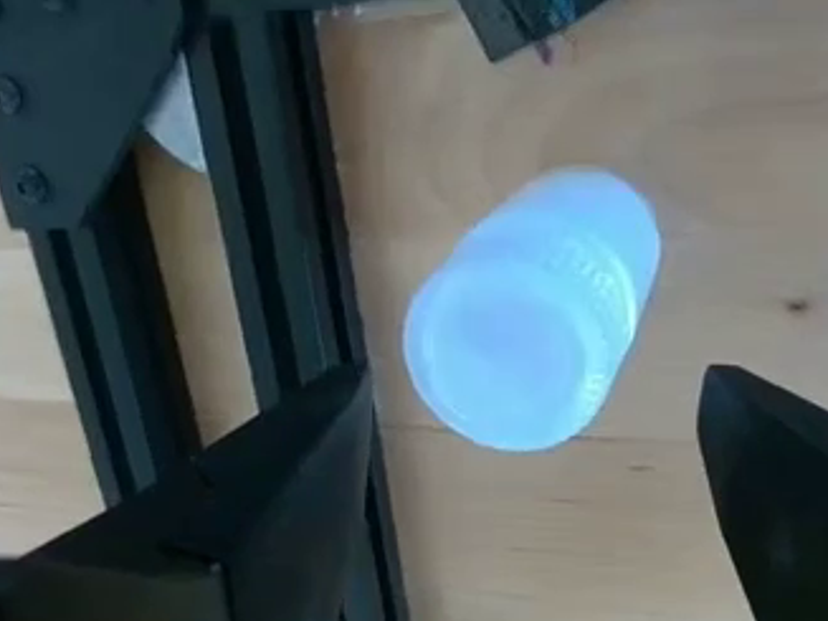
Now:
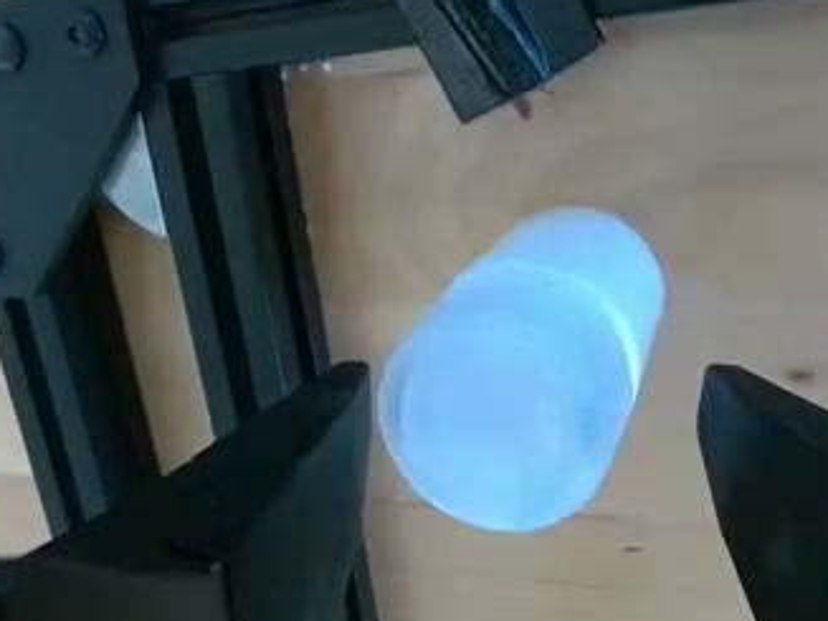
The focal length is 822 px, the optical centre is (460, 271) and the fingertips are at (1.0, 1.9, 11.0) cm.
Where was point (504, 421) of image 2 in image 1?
[516, 354]
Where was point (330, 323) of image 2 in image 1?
[358, 258]
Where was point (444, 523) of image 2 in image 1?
[461, 444]
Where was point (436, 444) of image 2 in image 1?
[455, 373]
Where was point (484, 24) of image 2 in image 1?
out of view
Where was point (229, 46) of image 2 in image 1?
out of view
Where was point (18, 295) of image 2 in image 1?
[62, 226]
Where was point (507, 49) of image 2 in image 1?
out of view
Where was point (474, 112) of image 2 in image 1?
[503, 53]
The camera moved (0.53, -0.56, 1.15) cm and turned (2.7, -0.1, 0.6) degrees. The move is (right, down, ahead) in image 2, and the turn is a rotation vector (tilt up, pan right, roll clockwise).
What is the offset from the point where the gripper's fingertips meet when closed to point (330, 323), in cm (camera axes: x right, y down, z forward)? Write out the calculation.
Match in image 1: (358, 258)
Lens distortion: small
Corrected for the turn = (358, 258) rotated by (-2.7, 0.1, -0.6) degrees = (359, 298)
Shift in x = 359 - 330 = 29 px
Pixels from centre = 359 - 460 = -101 px
Depth = (focal length × move right - pixels from centre × move ahead) / shift = (822 × 0.53 - (-101) × 1.15) / 29 = (435.66 - (-116.15)) / 29 = 551.81 / 29 = 19.0 cm
Right of the camera = (x - centre x) × depth / focal length = (330 - 460) × 19.0 / 822 = -3.0 cm
Down from the camera = (y - centre y) × depth / focal length = (323 - 271) × 19.0 / 822 = 1.2 cm
Offset = (right, down, depth) - fingertips = (-3.0, 1.2, 19.0) - (1.0, 1.9, 11.0) = (-4.0, -0.7, 8.0) cm
Between the fingers? no
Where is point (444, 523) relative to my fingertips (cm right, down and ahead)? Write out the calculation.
Match in image 1: (461, 444)
Lens distortion: small
Corrected for the turn = (461, 444) rotated by (-2.7, 0.1, -0.6) degrees = (464, 485)
Shift in y = 485 - 523 = -38 px
Pixels from centre = 485 - 271 = 214 px
Depth = (focal length × move down - pixels from centre × move ahead) / shift = (822 × (-0.56) - 214 × 1.15) / (-38) = (-460.32 - 246.1) / (-38) = -706.42 / (-38) = 18.6 cm
Right of the camera = (x - centre x) × depth / focal length = (444 - 460) × 18.6 / 822 = -0.4 cm
Down from the camera = (y - centre y) × depth / focal length = (523 - 271) × 18.6 / 822 = 5.7 cm
Offset = (right, down, depth) - fingertips = (-0.4, 5.7, 18.6) - (1.0, 1.9, 11.0) = (-1.4, 3.8, 7.6) cm
Between the fingers? no
